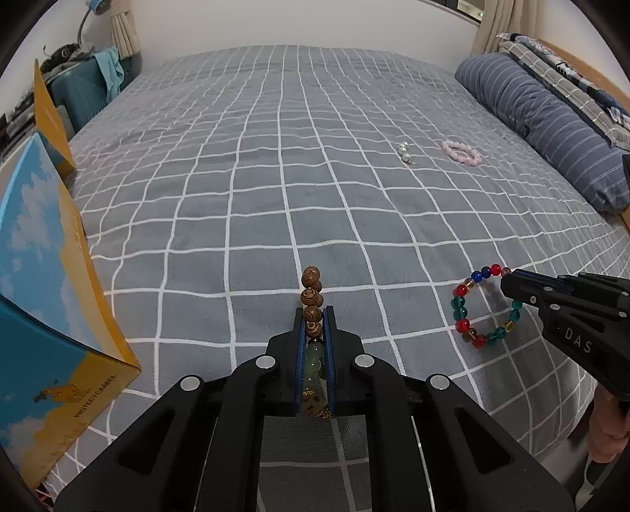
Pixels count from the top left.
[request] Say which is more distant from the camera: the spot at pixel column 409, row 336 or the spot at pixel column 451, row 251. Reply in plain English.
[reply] That's the spot at pixel column 451, row 251.
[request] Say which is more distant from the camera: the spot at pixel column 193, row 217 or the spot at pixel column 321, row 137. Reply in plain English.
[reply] That's the spot at pixel column 321, row 137.
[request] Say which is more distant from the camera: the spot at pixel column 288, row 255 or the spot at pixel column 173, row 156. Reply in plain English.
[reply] That's the spot at pixel column 173, row 156.
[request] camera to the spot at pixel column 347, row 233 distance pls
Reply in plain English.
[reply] I'd estimate 18.5 cm.
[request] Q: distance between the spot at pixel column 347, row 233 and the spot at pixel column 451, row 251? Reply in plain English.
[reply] 9.5 cm
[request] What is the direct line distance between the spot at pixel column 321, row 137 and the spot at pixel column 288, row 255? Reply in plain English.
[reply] About 19.5 cm, straight-line.
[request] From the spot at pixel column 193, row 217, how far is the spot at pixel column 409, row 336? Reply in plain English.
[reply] About 19.0 cm, straight-line.
